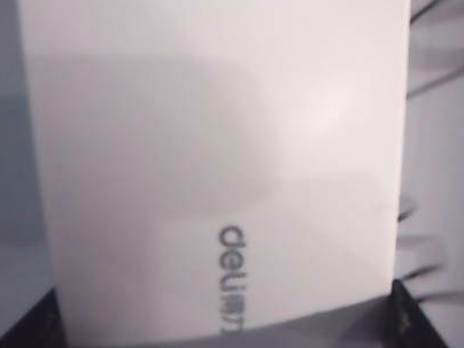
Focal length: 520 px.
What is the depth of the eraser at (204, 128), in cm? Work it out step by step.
Real span ≈ 6.2 cm
Endpoints: (33, 133), (404, 123)
Apparent span = √((404 − 33)² + (133 − 123)²) = 371 px
Distance from the camera = focal length × real span / apparent span = 520 × 6.2 / 371 = 8.7 cm
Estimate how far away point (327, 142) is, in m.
0.090
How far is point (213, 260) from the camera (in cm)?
9.3
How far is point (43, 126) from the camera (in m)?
0.083
